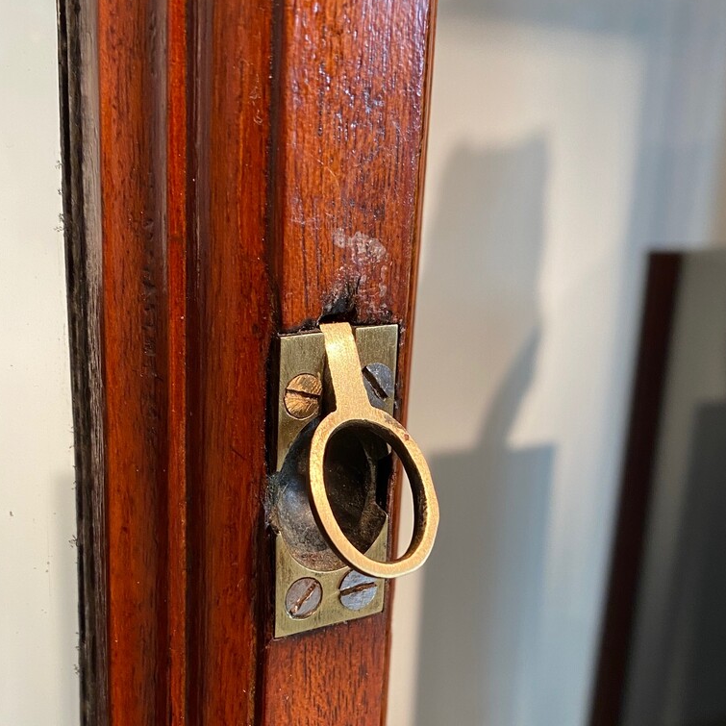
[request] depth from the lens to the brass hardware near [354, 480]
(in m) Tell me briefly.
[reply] Around 0.196 meters.
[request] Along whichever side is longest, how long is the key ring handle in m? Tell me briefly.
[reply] 0.040 meters.
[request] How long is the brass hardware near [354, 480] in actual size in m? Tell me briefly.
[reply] close to 0.049 meters
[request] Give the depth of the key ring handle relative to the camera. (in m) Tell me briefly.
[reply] The camera is 0.185 meters from the key ring handle.
